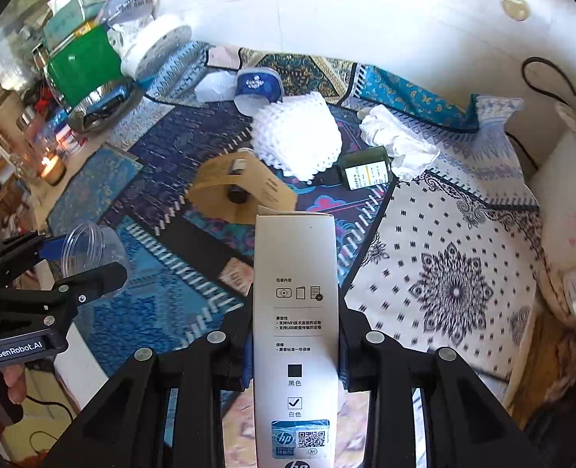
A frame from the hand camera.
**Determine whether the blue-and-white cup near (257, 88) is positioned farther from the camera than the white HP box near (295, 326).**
yes

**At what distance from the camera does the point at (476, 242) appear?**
21.8 cm from the camera.

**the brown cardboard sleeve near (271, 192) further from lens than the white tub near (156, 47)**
no

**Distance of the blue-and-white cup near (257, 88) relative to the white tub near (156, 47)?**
I'd say 30.6 cm.

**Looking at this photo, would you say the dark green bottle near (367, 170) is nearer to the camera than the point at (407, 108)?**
yes

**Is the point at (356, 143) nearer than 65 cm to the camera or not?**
yes

